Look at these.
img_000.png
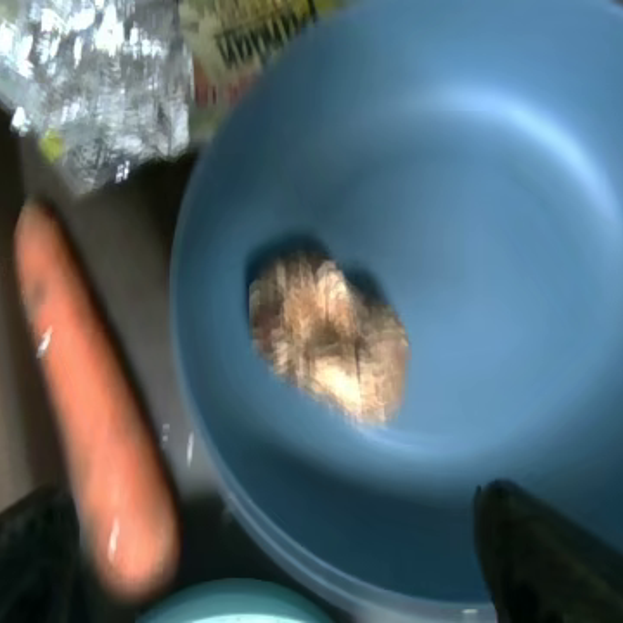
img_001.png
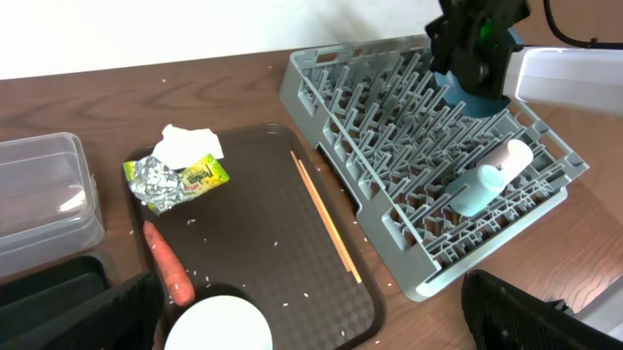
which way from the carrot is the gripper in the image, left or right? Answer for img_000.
Right.
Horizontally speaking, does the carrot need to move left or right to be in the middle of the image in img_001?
Right.
